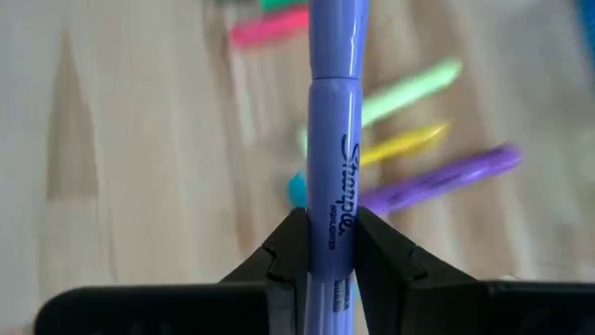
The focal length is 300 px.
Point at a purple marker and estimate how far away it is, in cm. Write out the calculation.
Location: (334, 140)
Endpoints: (308, 167), (358, 167)
Span in the image = 358 - 308 = 50 px
Real span ≈ 1.5 cm
Depth = focal length * real span / span in the image = 300 * 1.5 / 50 = 9.0 cm
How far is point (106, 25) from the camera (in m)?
0.200
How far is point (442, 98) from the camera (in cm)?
21.4
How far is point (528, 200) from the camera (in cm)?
21.2
